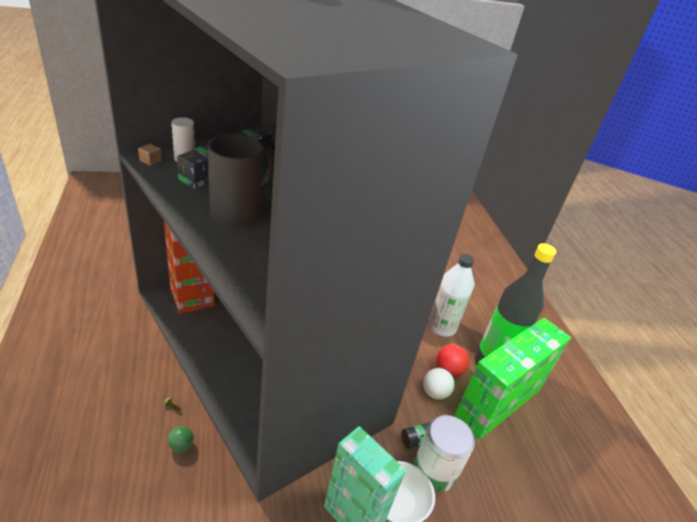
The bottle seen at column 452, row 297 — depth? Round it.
approx. 105 centimeters
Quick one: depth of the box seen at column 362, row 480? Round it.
approx. 68 centimeters
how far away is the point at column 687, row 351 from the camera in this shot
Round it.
approx. 216 centimeters
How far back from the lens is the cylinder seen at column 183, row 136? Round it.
approx. 86 centimeters
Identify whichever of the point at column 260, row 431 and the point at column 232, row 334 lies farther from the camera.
the point at column 232, row 334
